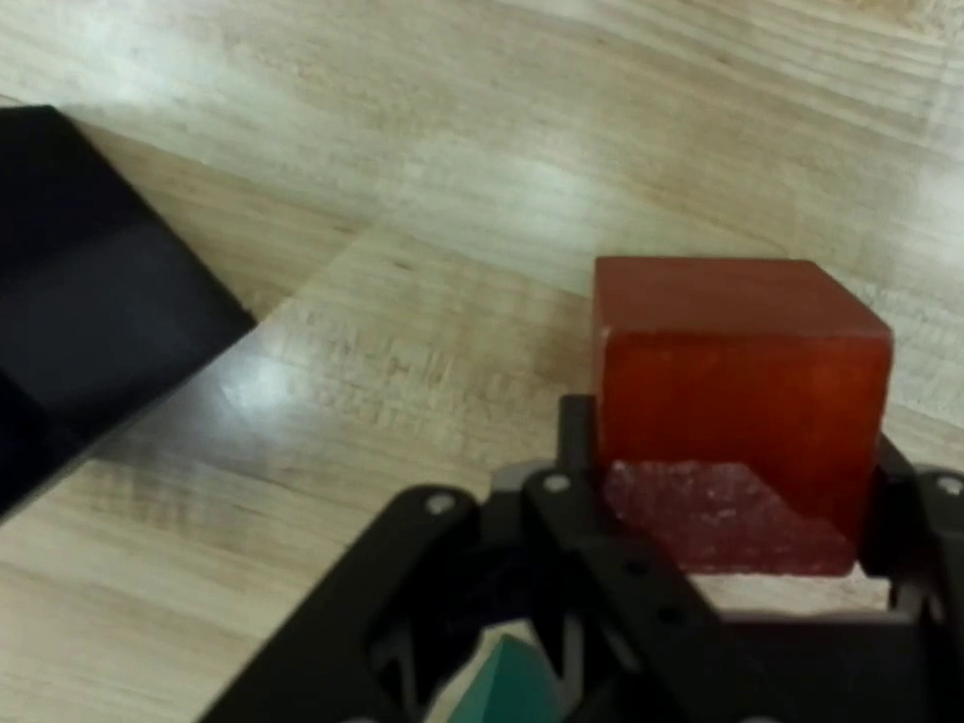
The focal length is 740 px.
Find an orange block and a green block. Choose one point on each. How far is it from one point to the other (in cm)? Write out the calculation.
Orange block: pixel (742, 352), depth: about 12.1 cm
Green block: pixel (519, 691), depth: about 19.7 cm
Offset across the image: about 9.9 cm
Depth offset = 19.7 - 12.1 = 7.6 cm
Straight-line distance = sqrt(offset across the image^2 + depth offset^2) = sqrt(9.9^2 + 7.6^2) = 12.5 cm
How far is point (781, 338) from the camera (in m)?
0.12
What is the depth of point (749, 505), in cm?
13.2
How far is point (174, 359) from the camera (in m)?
0.15
